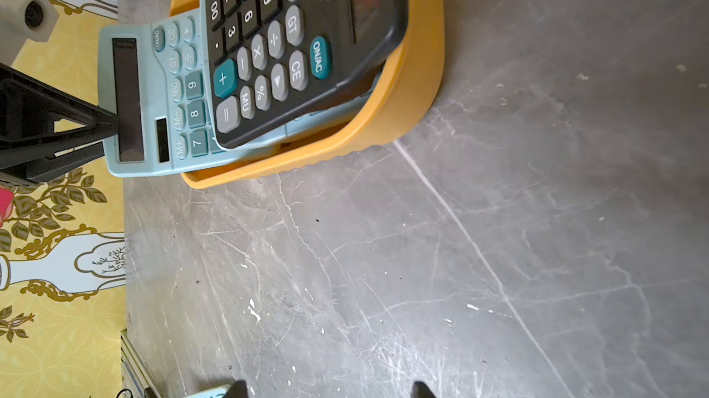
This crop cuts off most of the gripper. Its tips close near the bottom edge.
Question: How much up or down, in gripper terms, separates the jaws' aim from the black calculator? A rough figure will do.
Answer: up 4 inches

Question: How far is the black calculator beyond where the jaws currently end, along the gripper axis? A rough figure will do.
Answer: 5 inches

